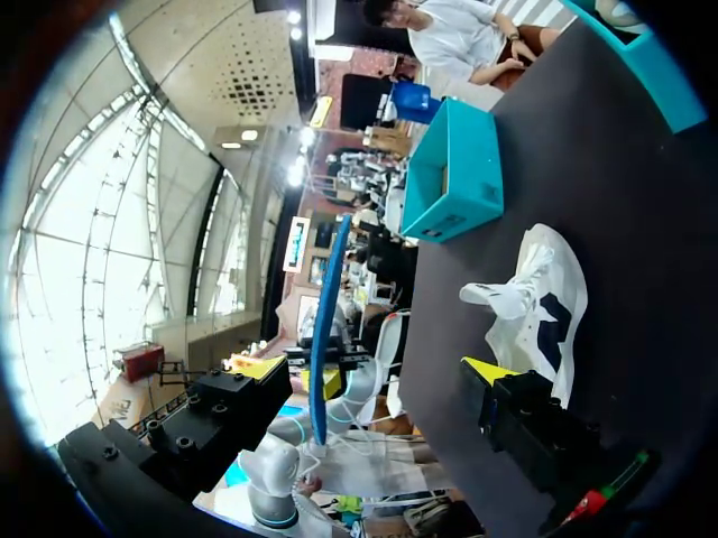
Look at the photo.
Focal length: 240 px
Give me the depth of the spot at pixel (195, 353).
472.9 centimetres.
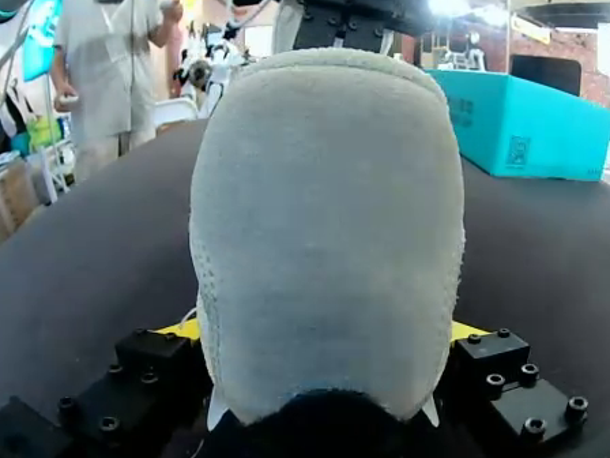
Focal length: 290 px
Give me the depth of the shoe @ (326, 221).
5.4 centimetres.
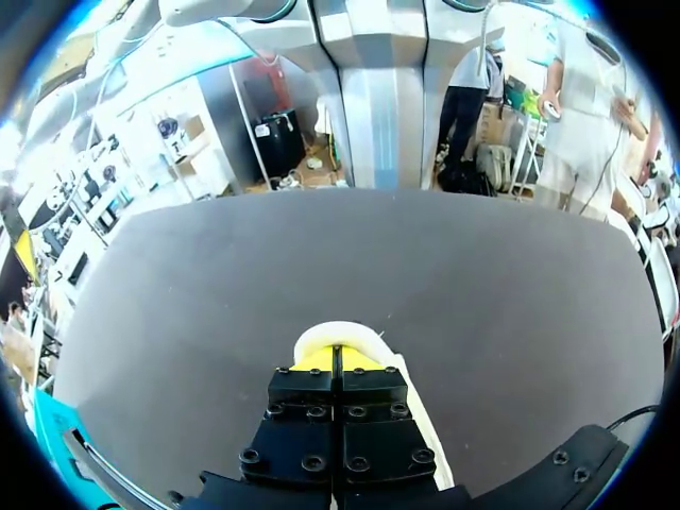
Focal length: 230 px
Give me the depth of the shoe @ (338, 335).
11.0 centimetres.
